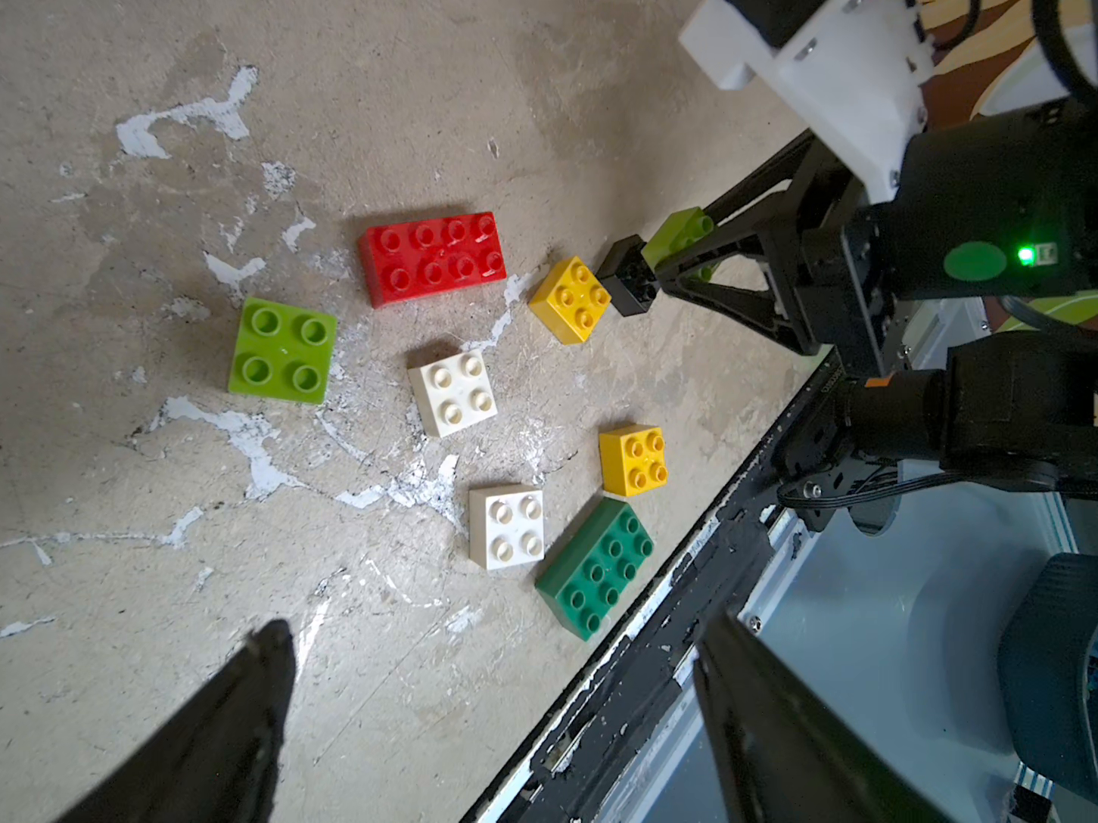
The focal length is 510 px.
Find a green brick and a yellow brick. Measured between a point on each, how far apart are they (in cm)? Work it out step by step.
Green brick: at (583, 582), depth: about 26.6 cm
Yellow brick: at (572, 301), depth: about 26.7 cm
Gap across the image: about 13.7 cm
Depth gap = 26.7 - 26.6 = 0.1 cm
Total distance = sqrt(gap across the image^2 + depth gap^2) = sqrt(13.7^2 + 0.1^2) = 13.7 cm
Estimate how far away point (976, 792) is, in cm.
49.4
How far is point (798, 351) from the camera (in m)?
0.219
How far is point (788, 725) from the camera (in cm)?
7.1
